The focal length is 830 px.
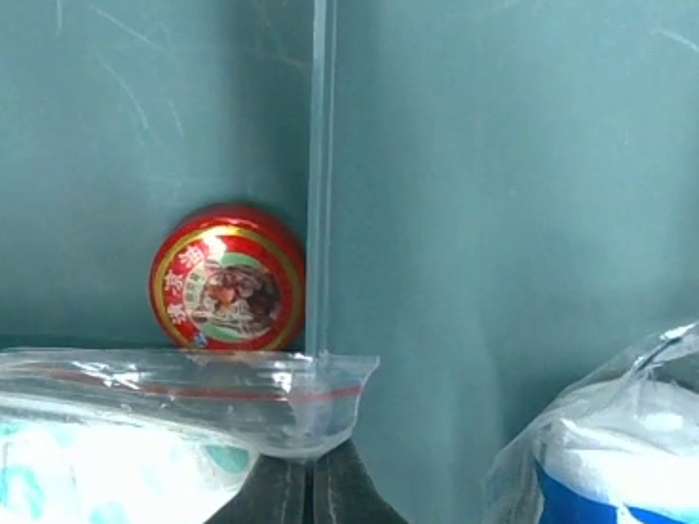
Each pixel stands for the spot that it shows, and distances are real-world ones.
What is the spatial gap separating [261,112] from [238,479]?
0.195 ft

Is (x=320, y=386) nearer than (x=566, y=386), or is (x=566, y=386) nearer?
(x=320, y=386)

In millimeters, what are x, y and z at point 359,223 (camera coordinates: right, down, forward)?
(2, -6, 137)

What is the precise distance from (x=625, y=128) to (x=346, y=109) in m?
0.044

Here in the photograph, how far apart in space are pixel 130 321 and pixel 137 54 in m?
0.046

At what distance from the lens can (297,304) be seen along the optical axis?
0.439ft

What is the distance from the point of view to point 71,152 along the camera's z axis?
0.137 meters

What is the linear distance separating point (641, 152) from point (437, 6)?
0.132ft

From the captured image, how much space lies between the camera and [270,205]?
0.138 meters

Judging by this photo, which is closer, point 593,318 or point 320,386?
point 320,386

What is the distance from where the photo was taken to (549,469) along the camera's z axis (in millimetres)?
135

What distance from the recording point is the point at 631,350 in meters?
0.143

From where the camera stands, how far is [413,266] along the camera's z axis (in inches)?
5.50

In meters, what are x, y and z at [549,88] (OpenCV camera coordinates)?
(0.031, -0.027, 0.132)

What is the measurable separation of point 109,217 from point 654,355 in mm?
95

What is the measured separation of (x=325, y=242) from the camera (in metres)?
0.131

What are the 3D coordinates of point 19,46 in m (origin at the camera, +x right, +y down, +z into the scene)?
(-0.052, -0.034, 0.131)

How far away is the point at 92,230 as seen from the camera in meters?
0.141

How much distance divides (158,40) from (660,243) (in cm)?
8.8

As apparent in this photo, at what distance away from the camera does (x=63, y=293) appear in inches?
5.68
